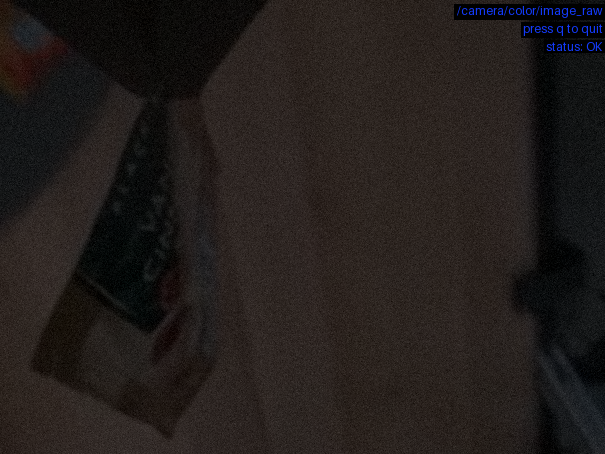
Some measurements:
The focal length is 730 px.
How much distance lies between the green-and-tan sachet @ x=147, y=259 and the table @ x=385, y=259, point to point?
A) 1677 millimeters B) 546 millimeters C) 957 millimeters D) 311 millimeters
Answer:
D)
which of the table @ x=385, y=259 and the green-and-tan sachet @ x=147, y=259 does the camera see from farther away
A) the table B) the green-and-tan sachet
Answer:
A)
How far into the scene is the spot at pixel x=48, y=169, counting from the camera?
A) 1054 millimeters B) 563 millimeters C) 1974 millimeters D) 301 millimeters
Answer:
D)
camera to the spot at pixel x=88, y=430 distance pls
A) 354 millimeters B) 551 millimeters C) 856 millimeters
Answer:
A)
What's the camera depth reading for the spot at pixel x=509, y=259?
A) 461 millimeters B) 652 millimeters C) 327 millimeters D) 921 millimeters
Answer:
A)
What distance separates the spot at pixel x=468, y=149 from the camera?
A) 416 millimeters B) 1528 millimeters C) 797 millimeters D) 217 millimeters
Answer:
A)
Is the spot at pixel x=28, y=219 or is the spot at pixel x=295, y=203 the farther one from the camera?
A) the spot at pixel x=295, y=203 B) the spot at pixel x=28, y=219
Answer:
A)
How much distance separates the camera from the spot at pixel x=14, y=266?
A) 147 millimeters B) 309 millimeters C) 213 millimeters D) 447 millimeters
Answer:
B)
